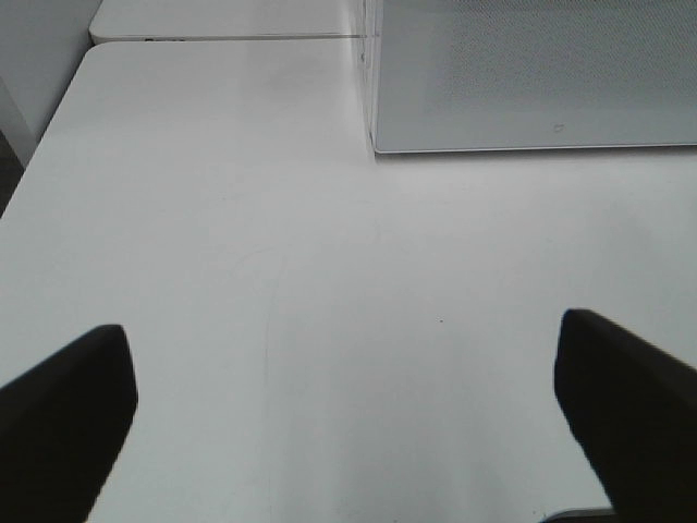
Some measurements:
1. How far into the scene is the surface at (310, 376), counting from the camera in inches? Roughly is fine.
16
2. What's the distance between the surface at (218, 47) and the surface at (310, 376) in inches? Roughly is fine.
19
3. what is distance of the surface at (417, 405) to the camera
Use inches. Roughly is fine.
15
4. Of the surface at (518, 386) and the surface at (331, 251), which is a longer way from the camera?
surface at (331, 251)
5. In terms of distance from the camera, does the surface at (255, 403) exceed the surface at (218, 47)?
no
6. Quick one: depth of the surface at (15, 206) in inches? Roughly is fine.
20
